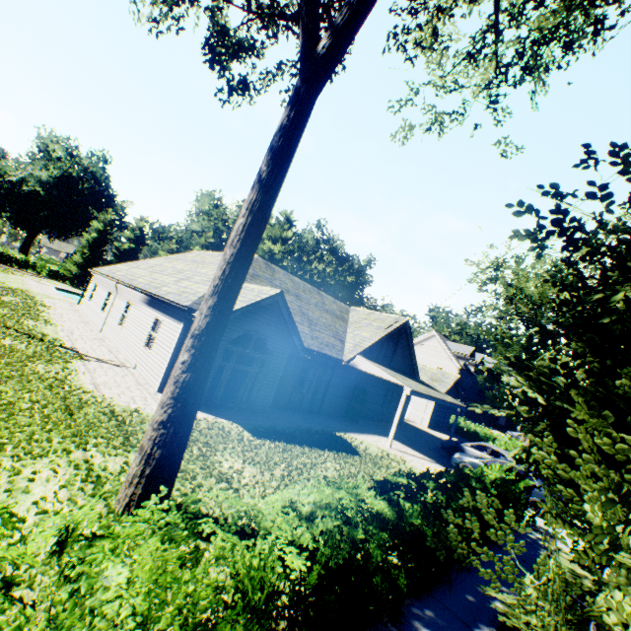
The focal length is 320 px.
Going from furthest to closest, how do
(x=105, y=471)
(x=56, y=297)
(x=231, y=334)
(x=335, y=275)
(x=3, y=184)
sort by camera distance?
1. (x=335, y=275)
2. (x=3, y=184)
3. (x=56, y=297)
4. (x=231, y=334)
5. (x=105, y=471)

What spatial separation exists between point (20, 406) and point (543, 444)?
33.0 ft

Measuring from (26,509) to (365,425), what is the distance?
1778cm

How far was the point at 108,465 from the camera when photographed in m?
6.31

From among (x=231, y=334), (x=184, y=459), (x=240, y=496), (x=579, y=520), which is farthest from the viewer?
(x=231, y=334)

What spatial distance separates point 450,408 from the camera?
32.7 metres

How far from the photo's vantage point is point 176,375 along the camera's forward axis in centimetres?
547

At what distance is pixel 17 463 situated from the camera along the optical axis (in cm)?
552

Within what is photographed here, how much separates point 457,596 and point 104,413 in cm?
922

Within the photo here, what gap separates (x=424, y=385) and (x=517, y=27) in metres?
18.8

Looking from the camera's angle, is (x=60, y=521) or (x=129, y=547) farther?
(x=129, y=547)

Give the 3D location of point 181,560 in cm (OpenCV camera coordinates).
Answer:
(-137, 251, 324)

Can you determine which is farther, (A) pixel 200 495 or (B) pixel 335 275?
(B) pixel 335 275

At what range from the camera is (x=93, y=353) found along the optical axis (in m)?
14.2

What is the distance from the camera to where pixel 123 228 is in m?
67.9

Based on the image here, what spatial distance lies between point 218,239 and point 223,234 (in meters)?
1.78

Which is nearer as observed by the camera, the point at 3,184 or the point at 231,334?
the point at 231,334

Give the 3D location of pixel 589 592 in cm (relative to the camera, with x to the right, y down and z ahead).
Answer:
(707, 715, 816)

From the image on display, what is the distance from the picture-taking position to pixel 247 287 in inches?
570

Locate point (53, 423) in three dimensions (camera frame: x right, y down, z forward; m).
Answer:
(-5.99, 2.47, 7.21)

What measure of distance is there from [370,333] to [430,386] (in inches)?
253

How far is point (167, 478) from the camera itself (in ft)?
17.6

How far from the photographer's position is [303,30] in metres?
5.87
